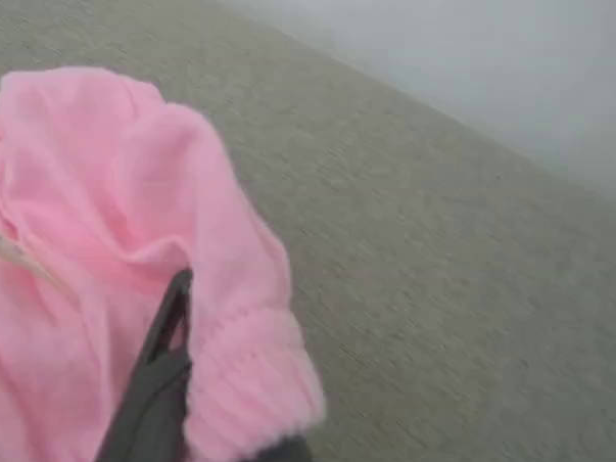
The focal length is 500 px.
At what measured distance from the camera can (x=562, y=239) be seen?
1.080ft

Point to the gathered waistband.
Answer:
(255, 373)

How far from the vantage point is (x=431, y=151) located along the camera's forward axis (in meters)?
0.34

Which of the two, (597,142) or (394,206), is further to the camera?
(597,142)

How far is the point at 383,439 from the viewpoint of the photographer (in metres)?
0.22

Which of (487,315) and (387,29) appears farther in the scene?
(387,29)

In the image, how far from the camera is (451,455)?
225 millimetres

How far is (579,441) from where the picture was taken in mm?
249

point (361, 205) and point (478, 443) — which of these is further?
point (361, 205)

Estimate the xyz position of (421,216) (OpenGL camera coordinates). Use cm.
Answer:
(6.2, 0.9, -30.3)

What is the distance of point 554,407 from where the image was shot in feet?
0.84

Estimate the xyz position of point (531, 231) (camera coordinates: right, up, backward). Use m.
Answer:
(0.128, 0.000, -0.325)

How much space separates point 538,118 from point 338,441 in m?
0.34

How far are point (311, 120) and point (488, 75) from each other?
18.5 centimetres

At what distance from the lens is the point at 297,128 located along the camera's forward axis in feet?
1.05

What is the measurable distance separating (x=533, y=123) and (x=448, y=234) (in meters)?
0.20

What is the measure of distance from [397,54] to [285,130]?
19.0cm

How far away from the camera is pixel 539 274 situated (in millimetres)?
303
